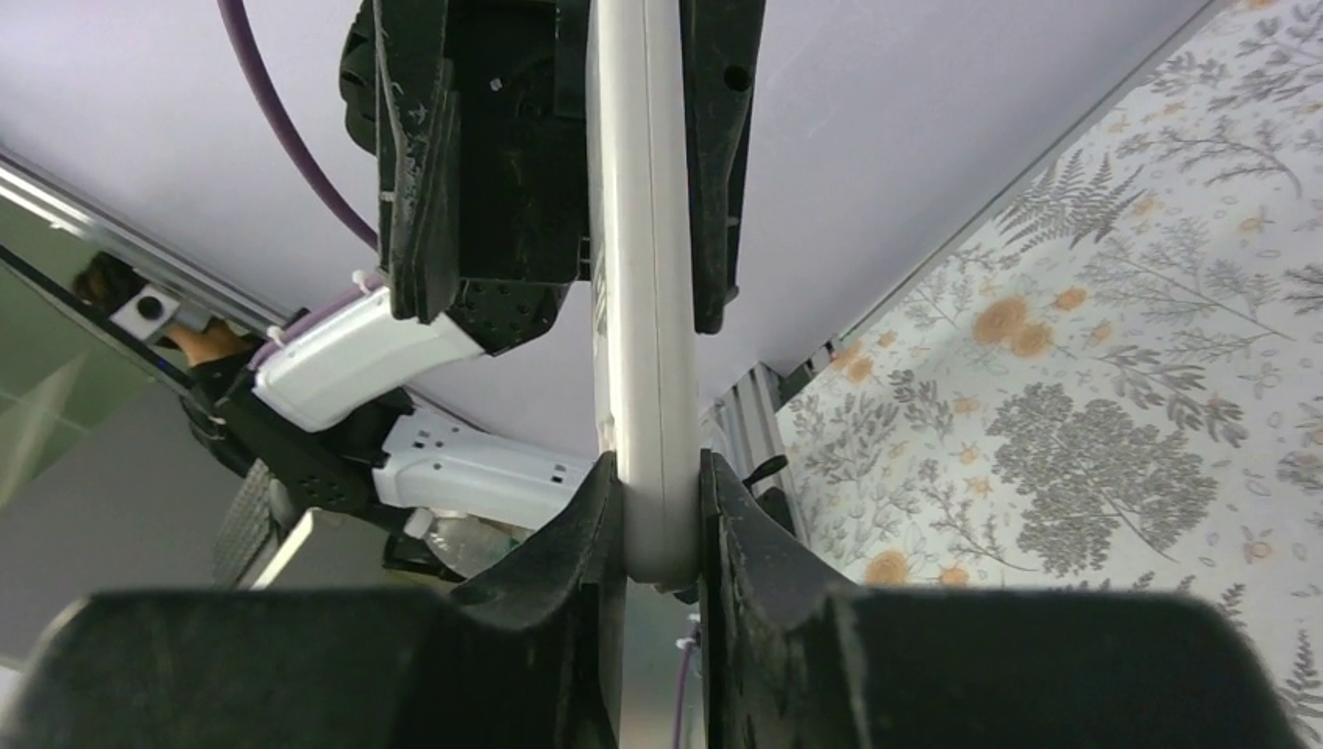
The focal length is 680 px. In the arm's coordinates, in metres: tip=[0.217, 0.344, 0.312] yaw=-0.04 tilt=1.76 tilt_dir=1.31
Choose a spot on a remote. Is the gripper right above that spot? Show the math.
Remote: pixel (640, 312)
Spot straight below the gripper: (664, 465)
Error right in the picture ≈ 0.027 m, ignoring height (the point only appears left of the landing spot because of the viewpoint)
Error up in the picture ≈ -0.001 m
Picture right, in the arm's axes = (cos(yaw), sin(yaw)) = (cos(-0.04), sin(-0.04)) = (0.999, -0.040)
Picture up, in the arm's axes = (-sin(yaw), cos(yaw)) = (0.040, 0.999)
Move = error right × picture right + error up × picture up = 0.027 × (0.999, -0.040) + (-0.001) × (0.040, 0.999) = (0.027, -0.002) m
Target = tip + move = (0.217, 0.344) + (0.027, -0.002) = (0.244, 0.342) m
Distance to move = √(0.027² + (-0.002)²) = 0.027 m
Lined up (within 0.02 m)? 0.027 ≥ 0.02, so no
